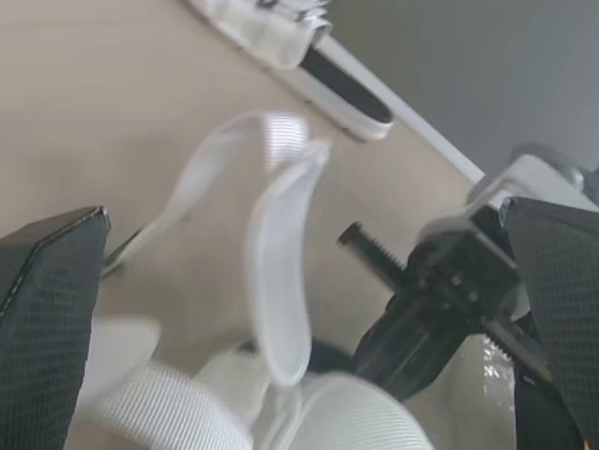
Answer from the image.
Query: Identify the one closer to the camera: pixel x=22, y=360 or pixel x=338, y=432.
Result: Pixel x=22, y=360.
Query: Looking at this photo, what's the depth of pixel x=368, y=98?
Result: Approximately 56.5 cm.
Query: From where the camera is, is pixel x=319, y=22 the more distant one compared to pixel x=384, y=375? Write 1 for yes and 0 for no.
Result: 1
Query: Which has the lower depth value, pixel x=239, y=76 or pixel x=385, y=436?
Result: Pixel x=385, y=436.
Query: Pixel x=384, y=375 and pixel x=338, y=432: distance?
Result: Approximately 9.7 cm.
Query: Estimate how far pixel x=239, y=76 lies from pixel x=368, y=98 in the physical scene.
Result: Approximately 15.4 cm.
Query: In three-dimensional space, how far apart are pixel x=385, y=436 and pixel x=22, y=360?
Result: Approximately 12.3 cm.
